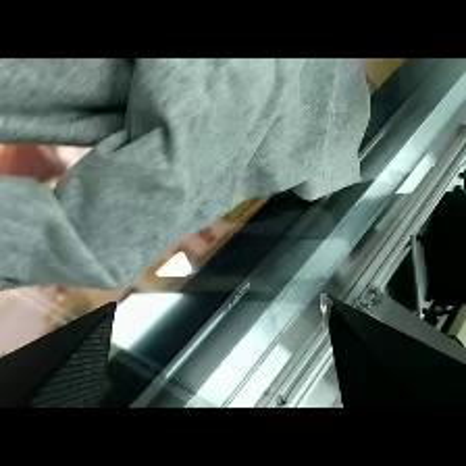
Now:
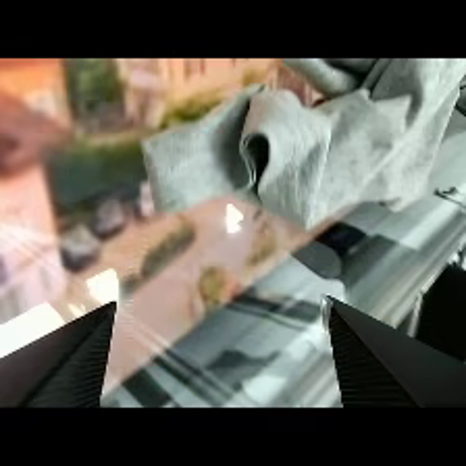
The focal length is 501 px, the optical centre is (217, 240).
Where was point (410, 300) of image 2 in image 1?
[402, 250]
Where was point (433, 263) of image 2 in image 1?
[427, 200]
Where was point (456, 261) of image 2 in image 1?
[459, 184]
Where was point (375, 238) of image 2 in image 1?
[320, 208]
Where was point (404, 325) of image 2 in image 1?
[409, 275]
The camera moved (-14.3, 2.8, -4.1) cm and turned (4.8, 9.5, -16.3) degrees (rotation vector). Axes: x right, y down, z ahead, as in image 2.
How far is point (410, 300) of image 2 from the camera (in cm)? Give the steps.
Match in image 1: (402, 250)
Lens distortion: small
Without the rotation = (402, 250) rotated by (-4.8, -9.5, 16.3) degrees = (299, 329)
Shift in x = 299 - 410 = -111 px
Pixels from centre = 299 - 217 = 82 px
Depth = (focal length * move right - pixels from centre * move ahead) / shift = (501 * (-14.3) - 82 * (-4.1)) / (-111) = (-7164.3 - (-336.2)) / (-111) = -6828.1 / (-111) = 61.5 cm
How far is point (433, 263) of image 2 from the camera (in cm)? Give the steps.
Match in image 1: (427, 200)
Lens distortion: small
Without the rotation = (427, 200) rotated by (-4.8, -9.5, 16.3) degrees = (333, 289)
Shift in x = 333 - 433 = -100 px
Pixels from centre = 333 - 217 = 116 px
Depth = (focal length * move right - pixels from centre * move ahead) / shift = (501 * (-14.3) - 116 * (-4.1)) / (-100) = (-7164.3 - (-475.6)) / (-100) = -6688.7 / (-100) = 66.9 cm
